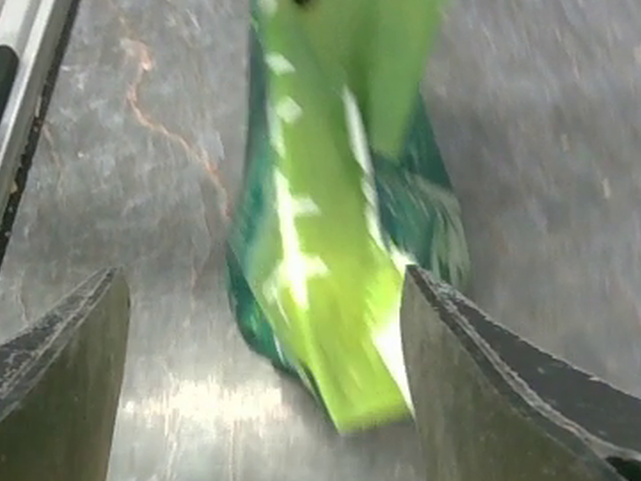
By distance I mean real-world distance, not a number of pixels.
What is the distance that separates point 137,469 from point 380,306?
0.759 ft

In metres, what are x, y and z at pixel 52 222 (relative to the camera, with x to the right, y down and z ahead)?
(-0.166, -0.011, 0.462)

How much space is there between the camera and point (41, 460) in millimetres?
92

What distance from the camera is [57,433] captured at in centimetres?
9.8

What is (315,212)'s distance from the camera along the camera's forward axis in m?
0.224

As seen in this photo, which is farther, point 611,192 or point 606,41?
point 606,41

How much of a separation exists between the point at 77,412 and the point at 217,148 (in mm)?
372

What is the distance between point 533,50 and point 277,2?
26.2cm

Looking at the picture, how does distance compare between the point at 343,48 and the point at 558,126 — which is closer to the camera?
the point at 343,48

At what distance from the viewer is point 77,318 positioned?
114mm

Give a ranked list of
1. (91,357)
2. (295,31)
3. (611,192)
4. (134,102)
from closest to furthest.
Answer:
(91,357) < (295,31) < (611,192) < (134,102)

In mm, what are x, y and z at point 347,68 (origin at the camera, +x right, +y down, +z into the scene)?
(9, -63, 279)

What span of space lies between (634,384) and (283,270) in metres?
0.233

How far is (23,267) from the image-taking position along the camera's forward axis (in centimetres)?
45.2

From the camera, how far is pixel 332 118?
0.241 meters

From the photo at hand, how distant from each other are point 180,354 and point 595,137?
0.858 feet

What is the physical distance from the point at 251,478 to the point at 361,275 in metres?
0.203

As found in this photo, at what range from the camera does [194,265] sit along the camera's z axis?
437 mm

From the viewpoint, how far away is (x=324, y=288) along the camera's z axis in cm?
21.8

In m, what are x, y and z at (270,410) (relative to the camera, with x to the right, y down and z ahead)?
(-0.026, 0.087, 0.398)

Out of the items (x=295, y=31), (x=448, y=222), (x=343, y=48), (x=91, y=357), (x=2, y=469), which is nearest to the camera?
(x=2, y=469)

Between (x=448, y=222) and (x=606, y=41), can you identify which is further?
(x=606, y=41)

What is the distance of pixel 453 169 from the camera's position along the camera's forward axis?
1.449ft
